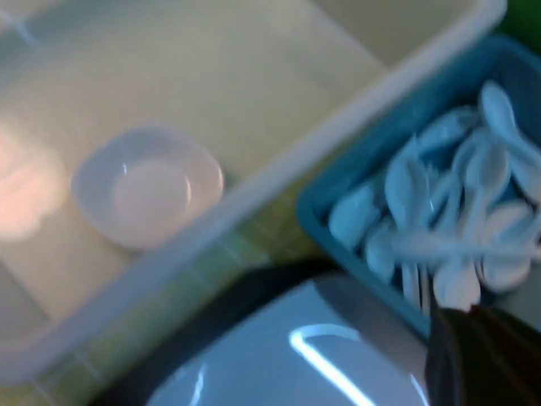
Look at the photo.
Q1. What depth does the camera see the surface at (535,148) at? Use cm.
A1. About 49.6 centimeters.

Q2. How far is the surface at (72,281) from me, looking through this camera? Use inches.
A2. Depth: 17.6 inches.

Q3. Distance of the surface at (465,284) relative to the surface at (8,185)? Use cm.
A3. I'd say 41.4 centimeters.

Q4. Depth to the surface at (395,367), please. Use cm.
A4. Looks like 44.2 centimeters.

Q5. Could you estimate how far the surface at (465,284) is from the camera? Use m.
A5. 0.430 meters, roughly.

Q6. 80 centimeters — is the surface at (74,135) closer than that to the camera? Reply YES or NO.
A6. YES

